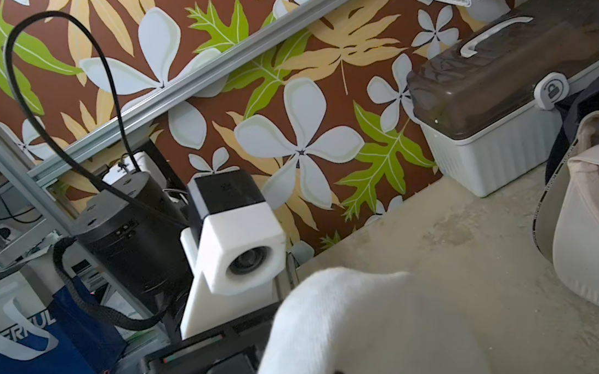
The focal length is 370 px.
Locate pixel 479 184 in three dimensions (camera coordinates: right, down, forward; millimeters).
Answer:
(325, -5, 649)

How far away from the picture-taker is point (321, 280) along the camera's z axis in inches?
4.41

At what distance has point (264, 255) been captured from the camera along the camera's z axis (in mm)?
171

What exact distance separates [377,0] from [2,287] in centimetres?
85.4

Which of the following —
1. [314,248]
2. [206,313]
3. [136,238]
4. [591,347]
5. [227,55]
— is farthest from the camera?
[314,248]

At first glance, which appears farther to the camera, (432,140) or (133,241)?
(432,140)

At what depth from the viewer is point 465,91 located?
57.7cm

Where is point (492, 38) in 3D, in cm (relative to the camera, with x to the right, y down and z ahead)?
(34.4, -24.6, 64.2)

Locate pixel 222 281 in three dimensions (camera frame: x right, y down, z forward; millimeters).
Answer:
(-33, 38, 161)

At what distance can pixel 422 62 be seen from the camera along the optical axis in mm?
731

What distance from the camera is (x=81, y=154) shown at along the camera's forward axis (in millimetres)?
638

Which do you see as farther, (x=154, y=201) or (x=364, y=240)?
(x=364, y=240)

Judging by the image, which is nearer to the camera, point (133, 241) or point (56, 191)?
point (133, 241)

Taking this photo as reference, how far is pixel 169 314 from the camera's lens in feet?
0.835

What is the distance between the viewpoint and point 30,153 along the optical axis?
647 millimetres

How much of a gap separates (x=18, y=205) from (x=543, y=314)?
92.0 cm

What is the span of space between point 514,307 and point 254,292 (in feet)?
1.431

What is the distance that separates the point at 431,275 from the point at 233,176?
0.506 meters

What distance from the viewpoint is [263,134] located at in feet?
2.352

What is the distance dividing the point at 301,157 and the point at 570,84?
479mm

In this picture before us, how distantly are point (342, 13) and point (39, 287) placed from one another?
75.0cm

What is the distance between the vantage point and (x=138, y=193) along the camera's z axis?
0.233 m

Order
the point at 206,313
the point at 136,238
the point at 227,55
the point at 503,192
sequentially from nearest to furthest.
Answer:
the point at 206,313 → the point at 136,238 → the point at 227,55 → the point at 503,192
